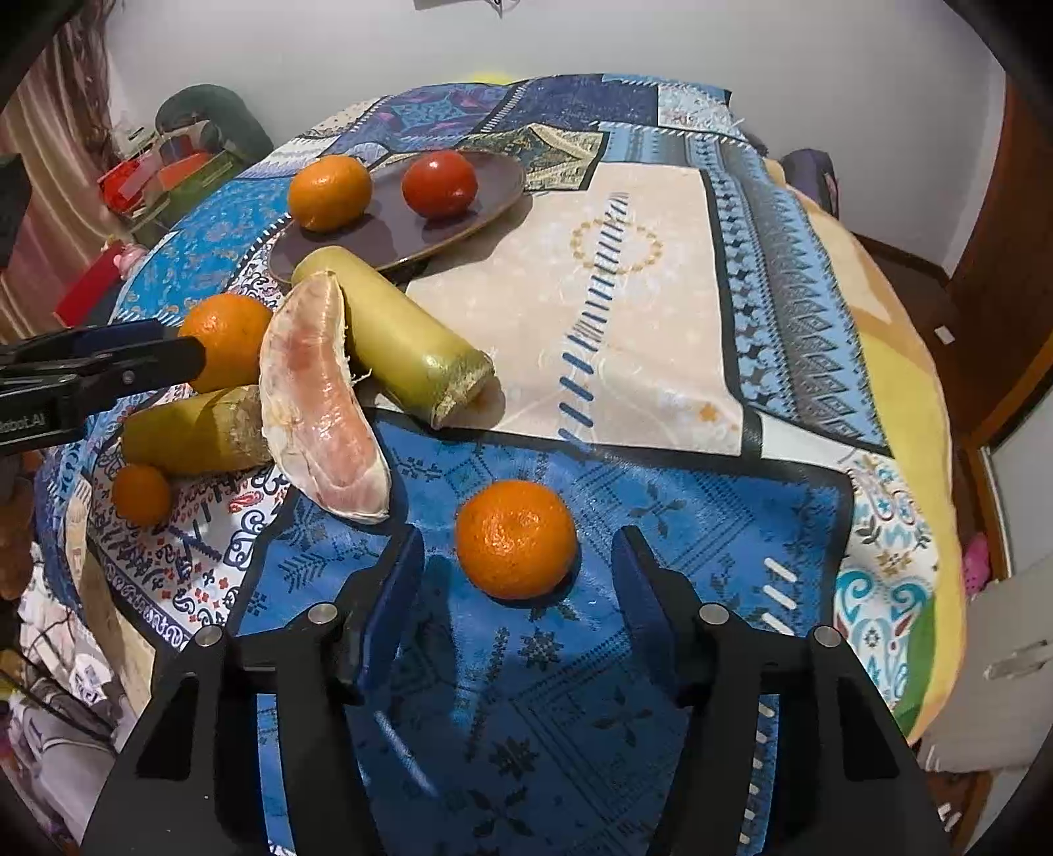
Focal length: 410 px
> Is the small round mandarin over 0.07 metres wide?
Nope
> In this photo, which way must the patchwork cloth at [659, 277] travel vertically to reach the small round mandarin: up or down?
Down
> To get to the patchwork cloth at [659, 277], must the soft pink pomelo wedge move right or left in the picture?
Right
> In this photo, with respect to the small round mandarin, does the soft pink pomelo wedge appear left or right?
Left
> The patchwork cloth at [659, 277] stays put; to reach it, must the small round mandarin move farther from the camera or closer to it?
Farther
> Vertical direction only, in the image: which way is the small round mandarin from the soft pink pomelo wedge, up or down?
Down
